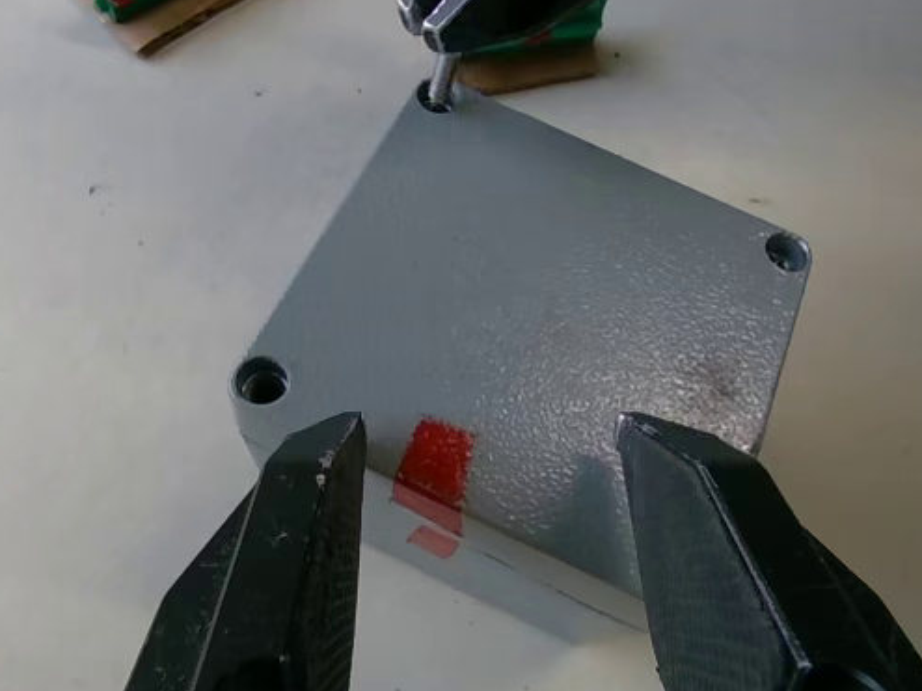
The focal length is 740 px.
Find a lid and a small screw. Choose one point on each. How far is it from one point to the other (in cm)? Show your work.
Lid: pixel (552, 308), depth ≈ 11.6 cm
Small screw: pixel (438, 84), depth ≈ 12.6 cm
Gap in the image plane ≈ 4.3 cm
Depth gap = 12.6 - 11.6 = 1.0 cm
Straight-line distance = sqrt(gap in the image plane^2 + depth gap^2) = sqrt(4.3^2 + 1.0^2) = 4.4 cm
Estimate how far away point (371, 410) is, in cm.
10.7
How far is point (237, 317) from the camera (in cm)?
16.8
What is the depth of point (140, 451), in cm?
15.3
